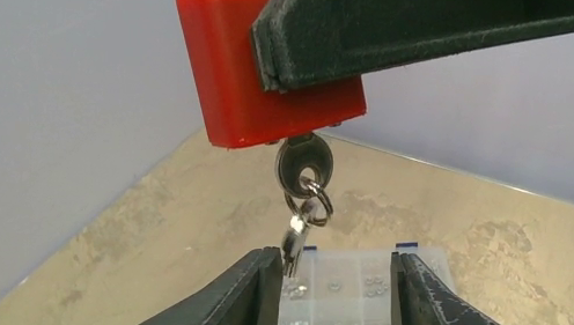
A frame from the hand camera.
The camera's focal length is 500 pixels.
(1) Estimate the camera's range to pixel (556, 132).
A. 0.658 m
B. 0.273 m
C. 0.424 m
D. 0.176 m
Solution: A
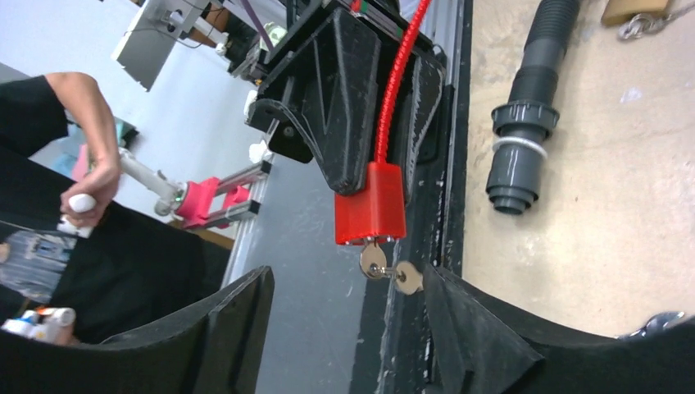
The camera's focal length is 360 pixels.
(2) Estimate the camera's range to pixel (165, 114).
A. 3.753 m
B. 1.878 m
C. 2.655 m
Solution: C
